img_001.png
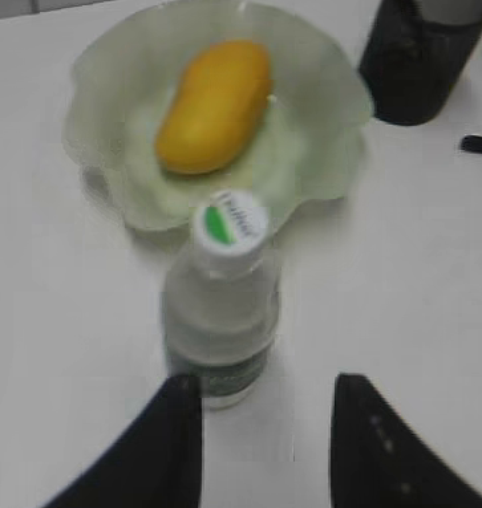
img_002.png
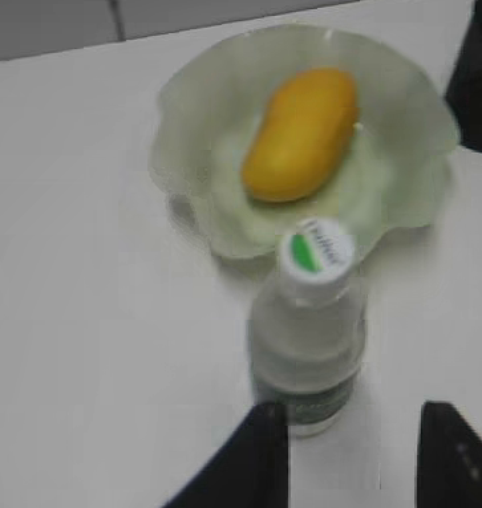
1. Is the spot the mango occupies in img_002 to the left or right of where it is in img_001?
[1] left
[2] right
[2]
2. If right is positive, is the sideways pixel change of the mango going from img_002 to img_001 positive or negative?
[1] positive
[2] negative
[2]
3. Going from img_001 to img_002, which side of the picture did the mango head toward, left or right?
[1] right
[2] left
[1]
